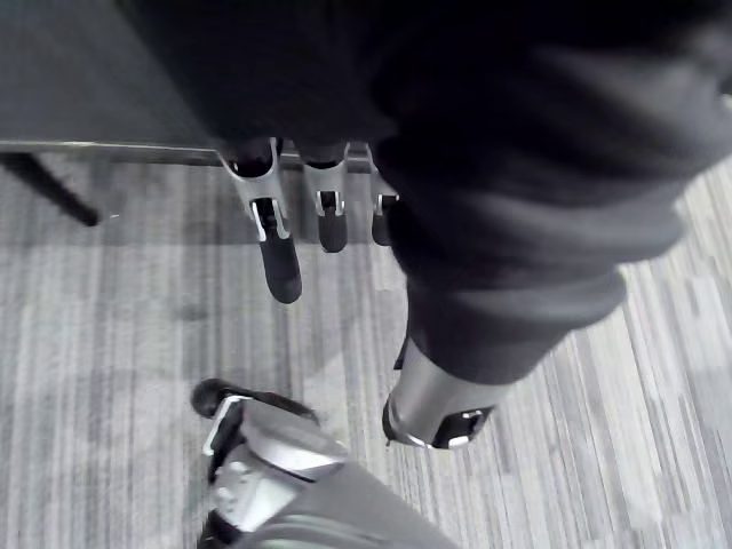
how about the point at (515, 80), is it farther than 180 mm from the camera Nope
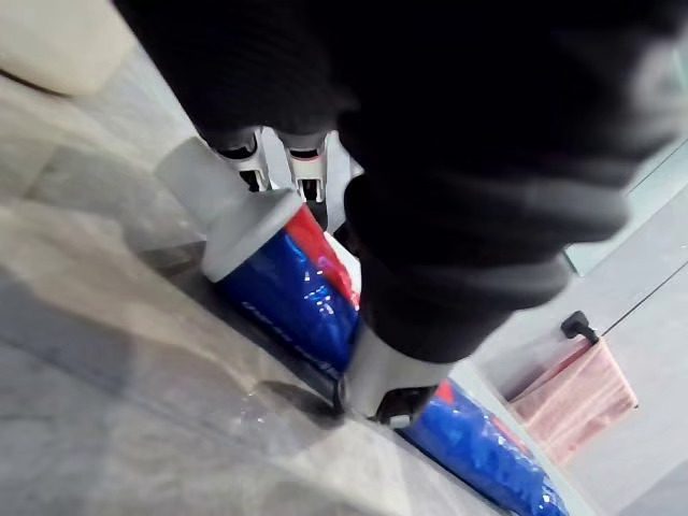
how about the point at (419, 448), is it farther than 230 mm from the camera Nope
